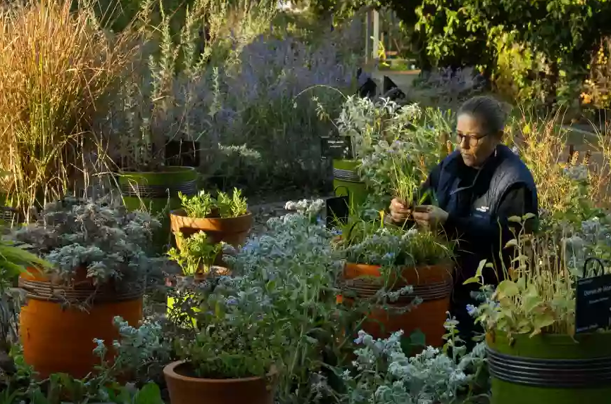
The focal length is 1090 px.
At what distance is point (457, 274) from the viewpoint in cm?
429

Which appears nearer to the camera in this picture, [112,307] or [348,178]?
[112,307]

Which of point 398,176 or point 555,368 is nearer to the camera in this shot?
point 555,368

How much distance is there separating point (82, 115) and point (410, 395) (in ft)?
7.52

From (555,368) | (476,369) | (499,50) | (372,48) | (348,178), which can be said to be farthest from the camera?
(372,48)

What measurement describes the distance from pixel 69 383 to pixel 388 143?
3.51 m

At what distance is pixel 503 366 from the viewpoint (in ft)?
10.1

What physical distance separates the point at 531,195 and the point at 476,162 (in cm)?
26

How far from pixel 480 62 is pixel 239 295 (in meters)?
10.6

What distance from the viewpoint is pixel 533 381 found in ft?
9.85

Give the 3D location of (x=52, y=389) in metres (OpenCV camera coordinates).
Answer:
(-0.76, 0.56, 3.28)

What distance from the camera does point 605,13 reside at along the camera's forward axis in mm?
12318

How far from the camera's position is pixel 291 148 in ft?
29.1

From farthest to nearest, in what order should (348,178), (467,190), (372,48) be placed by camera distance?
(372,48) > (348,178) > (467,190)

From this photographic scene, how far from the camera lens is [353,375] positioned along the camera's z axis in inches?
150

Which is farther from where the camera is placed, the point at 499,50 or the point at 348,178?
the point at 499,50

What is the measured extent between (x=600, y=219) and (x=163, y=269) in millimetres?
1663

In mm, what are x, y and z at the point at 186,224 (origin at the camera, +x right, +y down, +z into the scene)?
(-603, 116, 5527)

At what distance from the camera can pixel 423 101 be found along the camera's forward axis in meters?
11.2

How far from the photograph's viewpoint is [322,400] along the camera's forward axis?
359cm

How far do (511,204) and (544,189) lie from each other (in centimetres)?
140

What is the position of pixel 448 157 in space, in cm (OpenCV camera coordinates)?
(59, -18, 451)

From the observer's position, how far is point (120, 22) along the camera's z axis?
1429cm
